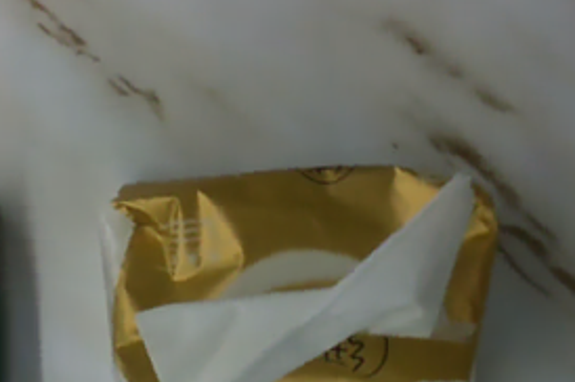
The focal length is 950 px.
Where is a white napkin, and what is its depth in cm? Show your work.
Pixel: (231, 343)
Edge pixels: (159, 377), (457, 248)
Apparent span = sqrt((457 - 159)^2 + (377 - 248)^2) = 325 px
Physical span ≈ 10.1 cm
Distance = focal length * physical span / apparent span = 950 * 10.1 / 325 = 29.5 cm
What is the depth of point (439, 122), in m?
0.363
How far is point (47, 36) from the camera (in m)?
0.369
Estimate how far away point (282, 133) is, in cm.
36.7
